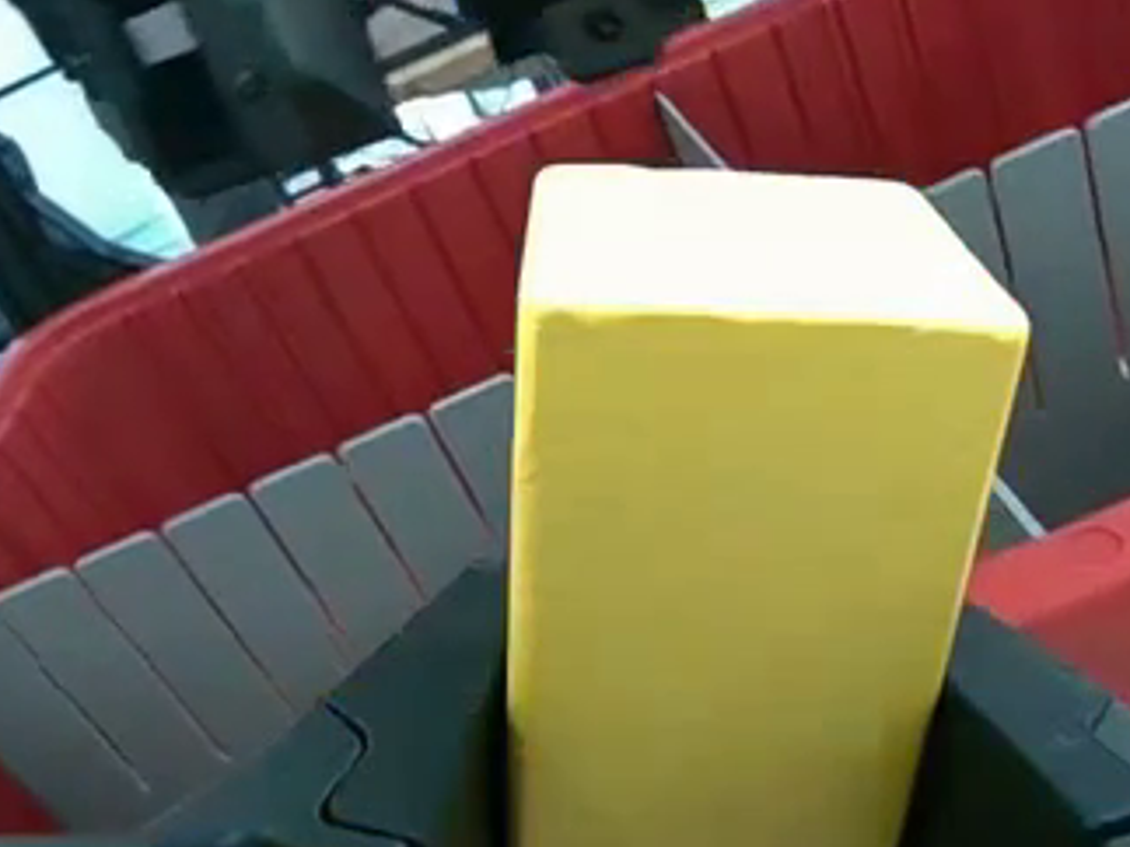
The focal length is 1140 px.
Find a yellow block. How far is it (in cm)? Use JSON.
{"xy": [774, 334], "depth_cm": 7.3}
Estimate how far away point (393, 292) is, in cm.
57.5
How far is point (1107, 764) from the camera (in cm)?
6.6
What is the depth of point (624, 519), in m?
0.079
